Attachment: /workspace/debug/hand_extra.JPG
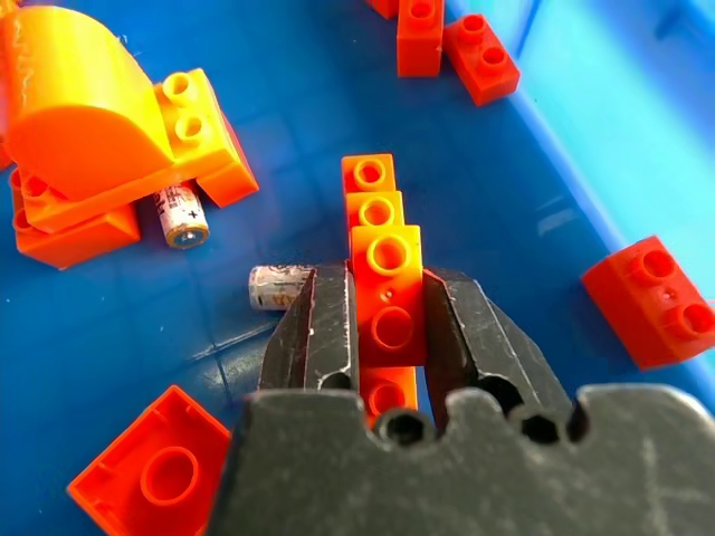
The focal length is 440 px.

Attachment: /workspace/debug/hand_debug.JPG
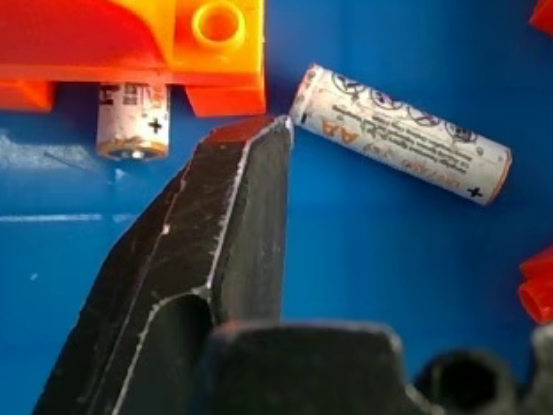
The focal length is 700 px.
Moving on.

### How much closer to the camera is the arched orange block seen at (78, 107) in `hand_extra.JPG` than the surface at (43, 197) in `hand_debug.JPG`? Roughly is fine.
0.05 meters

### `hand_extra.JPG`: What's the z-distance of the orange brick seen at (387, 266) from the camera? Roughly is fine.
0.10 meters

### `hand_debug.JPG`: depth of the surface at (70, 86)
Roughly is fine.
0.16 meters

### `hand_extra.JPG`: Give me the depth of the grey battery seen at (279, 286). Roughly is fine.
0.13 meters

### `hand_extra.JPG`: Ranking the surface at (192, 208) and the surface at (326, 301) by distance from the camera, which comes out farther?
the surface at (192, 208)

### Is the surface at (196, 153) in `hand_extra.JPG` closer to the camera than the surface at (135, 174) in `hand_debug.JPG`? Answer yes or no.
yes

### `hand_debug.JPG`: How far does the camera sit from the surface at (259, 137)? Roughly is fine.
0.11 meters

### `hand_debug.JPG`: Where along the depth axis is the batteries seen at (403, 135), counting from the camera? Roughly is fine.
0.14 meters

